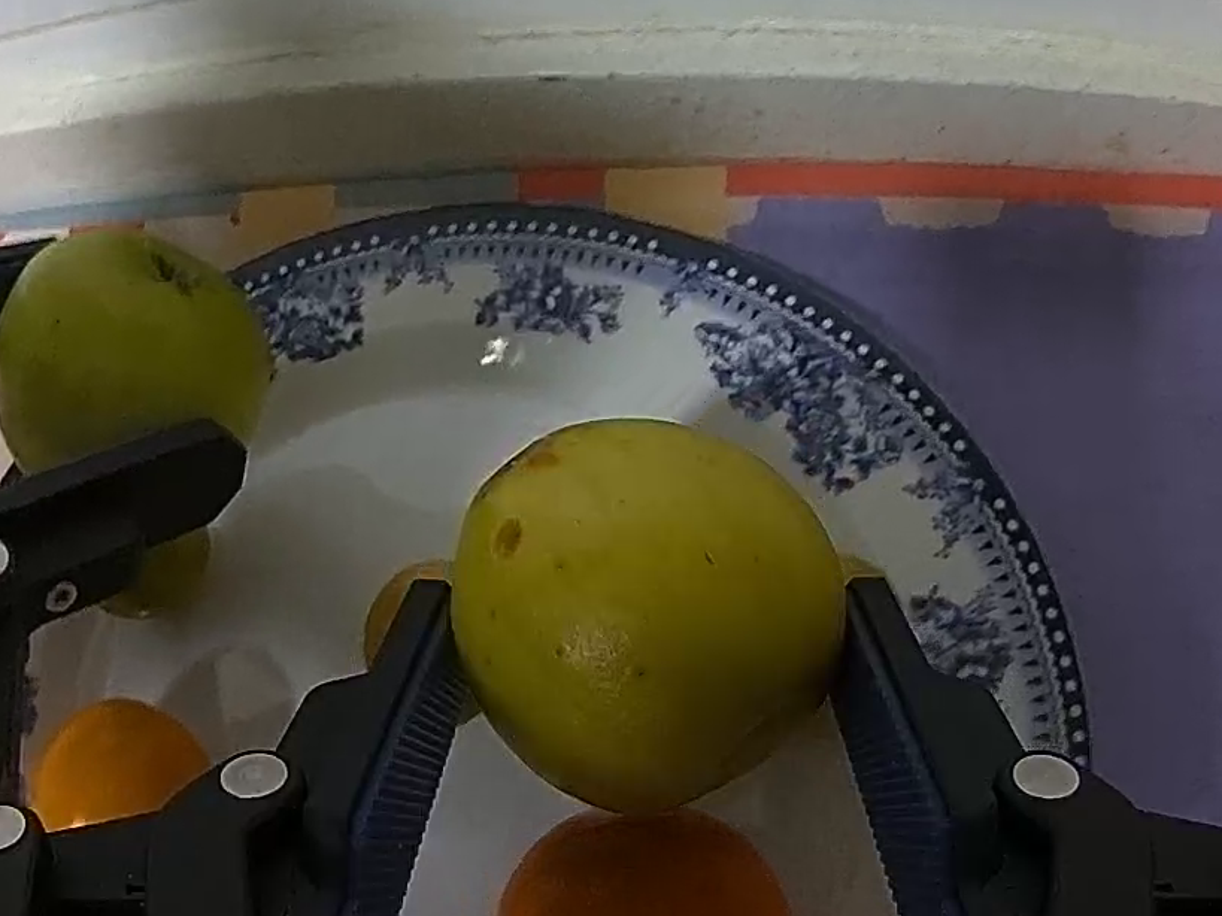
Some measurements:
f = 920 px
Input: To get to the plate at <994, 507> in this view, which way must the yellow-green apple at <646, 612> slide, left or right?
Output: right
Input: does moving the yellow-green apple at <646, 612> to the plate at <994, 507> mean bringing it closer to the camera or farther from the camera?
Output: farther
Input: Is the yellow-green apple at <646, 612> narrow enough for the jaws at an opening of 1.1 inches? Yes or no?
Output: no
